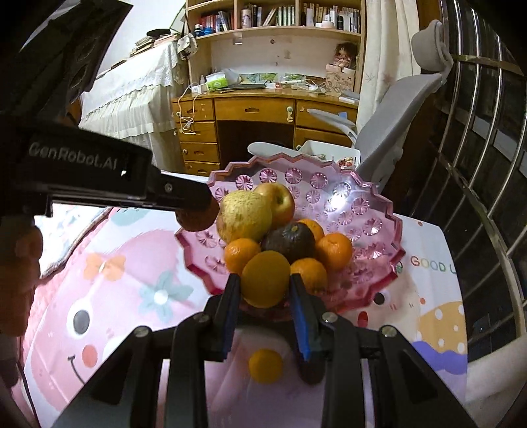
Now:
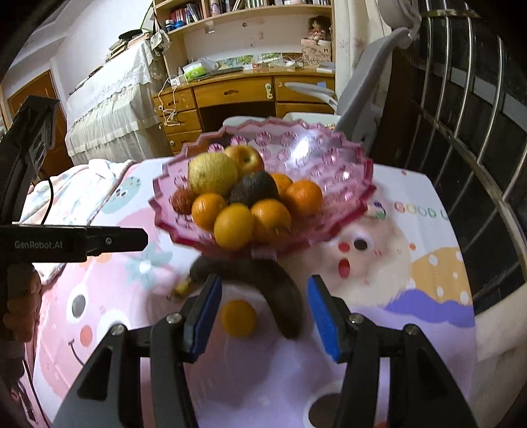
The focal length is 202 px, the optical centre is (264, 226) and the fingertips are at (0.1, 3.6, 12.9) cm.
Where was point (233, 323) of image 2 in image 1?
[260, 370]
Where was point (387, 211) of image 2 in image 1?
[404, 265]
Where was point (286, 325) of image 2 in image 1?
[308, 373]
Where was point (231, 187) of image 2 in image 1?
[266, 232]
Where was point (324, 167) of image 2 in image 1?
[352, 216]
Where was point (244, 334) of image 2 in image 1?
[271, 382]
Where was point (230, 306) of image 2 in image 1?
[261, 354]
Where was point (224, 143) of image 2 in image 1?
[252, 173]
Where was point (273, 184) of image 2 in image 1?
[313, 239]
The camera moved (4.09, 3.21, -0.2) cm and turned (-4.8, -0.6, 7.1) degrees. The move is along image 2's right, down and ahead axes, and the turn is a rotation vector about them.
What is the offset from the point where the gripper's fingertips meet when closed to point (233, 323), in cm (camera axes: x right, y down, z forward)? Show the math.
Same point in image 1: (260, 370)
Lens distortion: too large to triangulate
Estimated depth: about 15.5 cm
Right of the camera: about -2.6 cm
Down from the camera: about 8.2 cm
Offset = (right, down, depth) - fingertips = (-2.6, 8.2, 15.5) - (0.1, 3.6, 12.9) = (-2.7, 4.6, 2.6) cm
Would closing now pinch that exact spot? no
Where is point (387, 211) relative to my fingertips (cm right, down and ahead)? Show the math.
Same point in image 1: (404, 265)
Lens distortion: too large to triangulate
Estimated depth: about 24.8 cm
Right of the camera: about 17.4 cm
Down from the camera: about -2.2 cm
Offset = (right, down, depth) - fingertips = (17.4, -2.2, 24.8) - (0.1, 3.6, 12.9) = (17.3, -5.8, 11.9) cm
Would closing now pinch that exact spot? no
